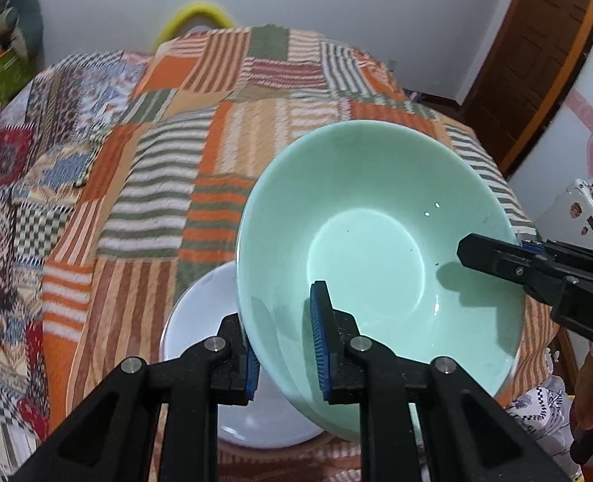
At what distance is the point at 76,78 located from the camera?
0.505m

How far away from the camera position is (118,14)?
0.821 meters

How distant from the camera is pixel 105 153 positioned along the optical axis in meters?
0.377

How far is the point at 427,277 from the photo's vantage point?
146 millimetres

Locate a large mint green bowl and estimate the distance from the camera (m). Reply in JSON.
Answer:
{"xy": [371, 245], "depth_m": 0.144}

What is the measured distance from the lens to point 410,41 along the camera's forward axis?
4.632ft

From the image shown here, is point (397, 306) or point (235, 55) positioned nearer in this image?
point (397, 306)

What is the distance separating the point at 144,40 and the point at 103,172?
49.31 inches

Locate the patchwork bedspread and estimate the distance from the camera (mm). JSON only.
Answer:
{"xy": [145, 182], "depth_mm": 308}

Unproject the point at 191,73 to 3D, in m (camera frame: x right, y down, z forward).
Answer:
(-0.248, -0.394, 0.537)

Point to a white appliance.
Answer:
(583,214)

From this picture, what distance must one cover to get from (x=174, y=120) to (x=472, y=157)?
0.521 meters

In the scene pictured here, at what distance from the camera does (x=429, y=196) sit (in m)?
0.142

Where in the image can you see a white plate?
(204, 313)

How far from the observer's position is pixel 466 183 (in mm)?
130

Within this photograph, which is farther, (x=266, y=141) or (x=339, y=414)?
(x=266, y=141)

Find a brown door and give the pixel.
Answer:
(552, 33)

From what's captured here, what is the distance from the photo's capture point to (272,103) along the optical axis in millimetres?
408

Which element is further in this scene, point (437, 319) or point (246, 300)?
point (437, 319)

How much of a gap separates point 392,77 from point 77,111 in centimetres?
92.9

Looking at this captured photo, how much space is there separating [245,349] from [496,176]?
0.530 meters

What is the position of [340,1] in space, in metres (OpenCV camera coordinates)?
(0.261, -1.342, 1.116)
